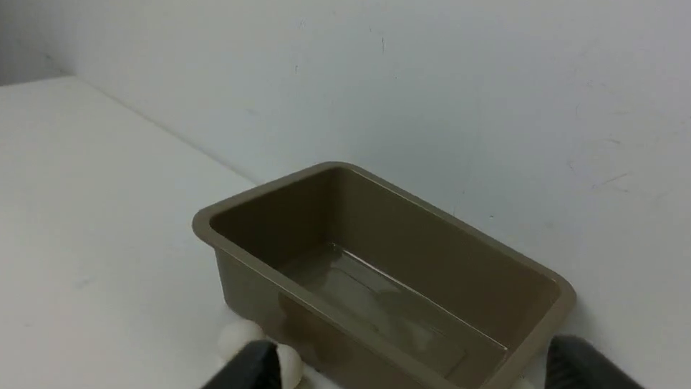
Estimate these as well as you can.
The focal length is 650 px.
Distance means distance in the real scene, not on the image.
Q: Work out how far pixel (321, 21) is from pixel (179, 201).
A: 26.0 cm
Q: Does pixel (126, 243) lie beyond 100 cm of the camera? Answer yes or no.
A: no
Q: Do you think pixel (578, 330) or pixel (179, 201) is closer to the camera?
A: pixel (578, 330)
